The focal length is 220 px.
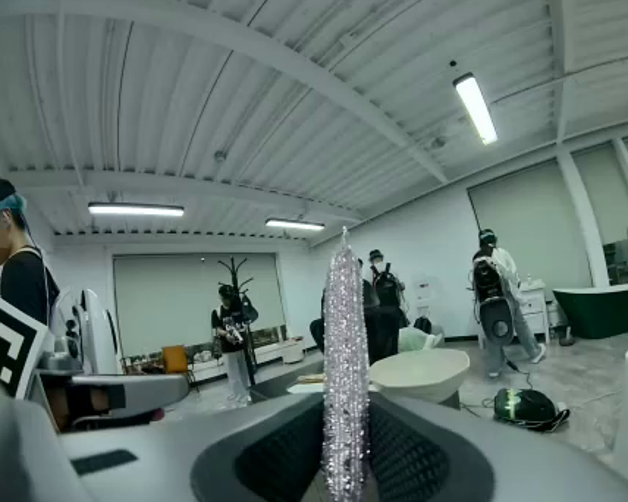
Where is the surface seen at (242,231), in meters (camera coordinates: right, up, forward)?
(-1.520, 0.437, 4.765)

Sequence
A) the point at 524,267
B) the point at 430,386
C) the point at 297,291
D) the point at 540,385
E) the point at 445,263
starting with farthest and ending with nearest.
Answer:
the point at 297,291, the point at 445,263, the point at 524,267, the point at 540,385, the point at 430,386

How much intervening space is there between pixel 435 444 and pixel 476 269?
2.074 m

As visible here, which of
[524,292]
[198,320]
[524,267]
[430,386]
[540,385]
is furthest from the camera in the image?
[198,320]

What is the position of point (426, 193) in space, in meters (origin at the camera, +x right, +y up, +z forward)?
(1.946, 1.081, 3.596)

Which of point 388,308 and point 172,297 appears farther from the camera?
point 172,297

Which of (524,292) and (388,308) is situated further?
(524,292)

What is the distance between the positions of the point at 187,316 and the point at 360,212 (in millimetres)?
4023

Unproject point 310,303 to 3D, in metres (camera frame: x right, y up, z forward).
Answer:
(-0.105, -1.247, 5.246)

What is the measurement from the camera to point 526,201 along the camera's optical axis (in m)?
2.485

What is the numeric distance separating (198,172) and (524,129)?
4.370 meters

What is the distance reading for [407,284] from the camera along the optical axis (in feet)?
12.895

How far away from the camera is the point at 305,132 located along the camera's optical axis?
2344 millimetres

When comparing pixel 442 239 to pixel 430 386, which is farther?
pixel 442 239

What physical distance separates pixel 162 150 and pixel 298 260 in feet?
12.453

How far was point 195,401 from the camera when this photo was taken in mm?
2680

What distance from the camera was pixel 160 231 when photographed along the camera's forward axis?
3879 mm

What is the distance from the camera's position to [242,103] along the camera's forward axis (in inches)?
72.42

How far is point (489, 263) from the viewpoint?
152.2 cm

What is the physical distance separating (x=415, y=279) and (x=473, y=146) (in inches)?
96.57

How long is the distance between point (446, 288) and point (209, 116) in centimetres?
404.7

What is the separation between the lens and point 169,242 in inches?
158.20

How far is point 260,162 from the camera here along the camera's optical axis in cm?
270.9
